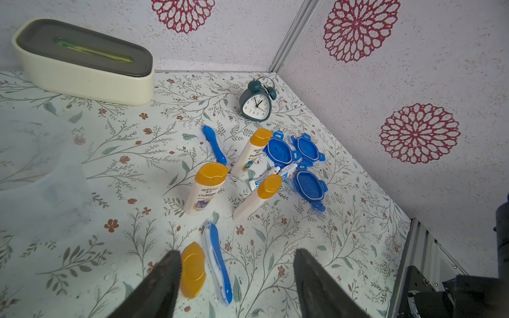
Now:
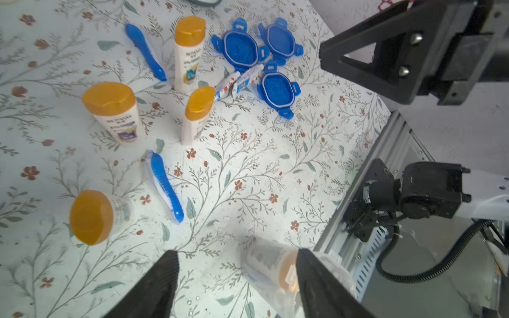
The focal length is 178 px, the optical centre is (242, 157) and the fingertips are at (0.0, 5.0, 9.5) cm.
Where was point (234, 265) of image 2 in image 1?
out of view
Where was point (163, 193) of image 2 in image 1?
[216, 265]
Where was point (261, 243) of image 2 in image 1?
out of view
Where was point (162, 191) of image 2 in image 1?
[215, 264]
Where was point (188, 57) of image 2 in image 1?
[254, 152]
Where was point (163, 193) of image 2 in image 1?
[216, 266]
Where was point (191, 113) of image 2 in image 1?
[265, 192]
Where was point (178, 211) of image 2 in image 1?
[228, 290]
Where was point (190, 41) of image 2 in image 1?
[261, 143]
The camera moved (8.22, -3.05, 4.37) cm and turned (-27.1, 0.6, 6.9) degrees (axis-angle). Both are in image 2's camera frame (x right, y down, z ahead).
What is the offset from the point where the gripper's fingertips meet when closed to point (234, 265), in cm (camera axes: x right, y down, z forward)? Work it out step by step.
Match in image 1: out of view, so can't triangulate
Depth ≈ 27.7 cm
Right of the camera ≈ -1.2 cm
Down from the camera ≈ 15.8 cm
Offset = (right, down, depth) - fingertips = (-1.2, 15.8, 27.7) - (0.0, 5.0, 9.5) = (-1.2, 10.8, 18.2) cm
Between the fingers? no
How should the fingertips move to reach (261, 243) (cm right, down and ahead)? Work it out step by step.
Match in image 1: out of view, so can't triangulate
Depth ≈ 27.6 cm
Right of the camera ≈ 3.0 cm
Down from the camera ≈ 12.5 cm
Offset = (right, down, depth) - fingertips = (3.0, 12.5, 27.6) - (0.0, 5.0, 9.5) = (3.0, 7.5, 18.1) cm
Between the fingers? no
